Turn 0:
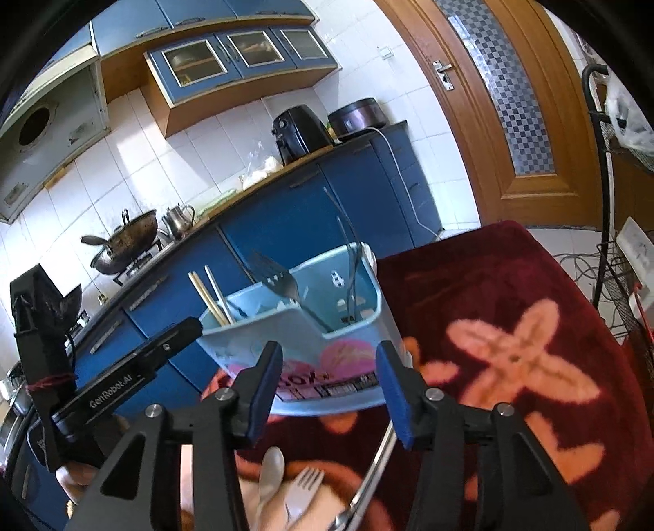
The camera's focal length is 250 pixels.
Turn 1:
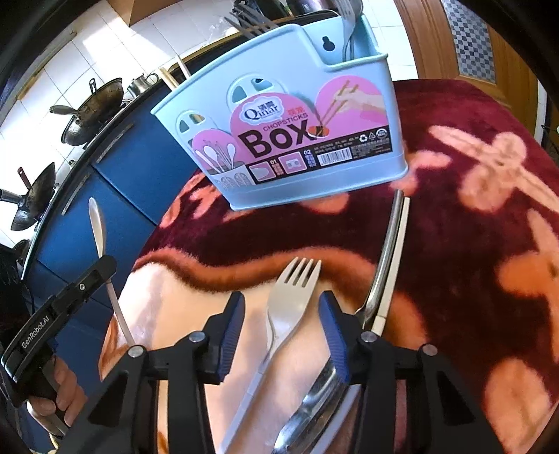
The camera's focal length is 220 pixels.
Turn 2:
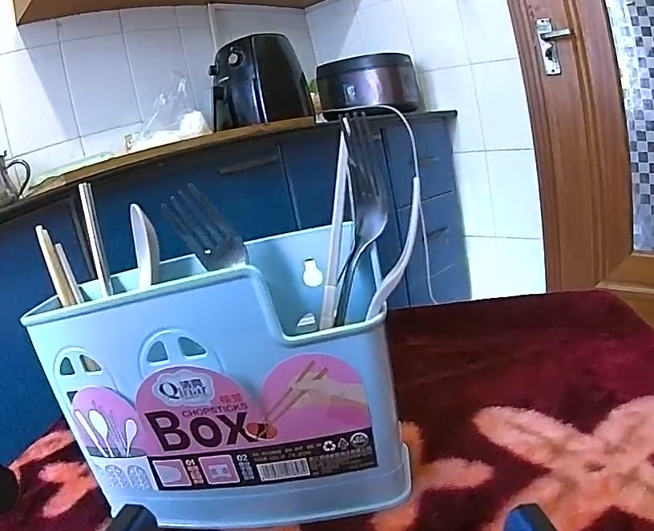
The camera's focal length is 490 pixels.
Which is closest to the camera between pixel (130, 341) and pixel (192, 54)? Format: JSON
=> {"value": "pixel (130, 341)"}
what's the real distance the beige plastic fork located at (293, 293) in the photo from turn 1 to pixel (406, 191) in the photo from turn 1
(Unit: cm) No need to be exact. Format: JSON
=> {"value_cm": 12}
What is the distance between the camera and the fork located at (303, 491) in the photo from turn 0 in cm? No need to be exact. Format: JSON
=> {"value_cm": 16}
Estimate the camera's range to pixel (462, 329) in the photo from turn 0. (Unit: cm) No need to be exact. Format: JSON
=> {"value_cm": 25}
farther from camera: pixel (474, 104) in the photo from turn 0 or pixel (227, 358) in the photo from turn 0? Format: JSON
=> {"value": "pixel (474, 104) in the photo from turn 0"}
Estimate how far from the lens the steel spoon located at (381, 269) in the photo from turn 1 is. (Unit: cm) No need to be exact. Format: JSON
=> {"value_cm": 11}
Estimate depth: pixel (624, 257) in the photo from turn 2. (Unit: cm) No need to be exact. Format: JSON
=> {"value_cm": 130}
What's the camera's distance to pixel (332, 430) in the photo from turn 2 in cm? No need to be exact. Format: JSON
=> {"value_cm": 22}
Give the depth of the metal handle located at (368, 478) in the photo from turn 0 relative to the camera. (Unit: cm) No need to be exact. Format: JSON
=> {"value_cm": 15}
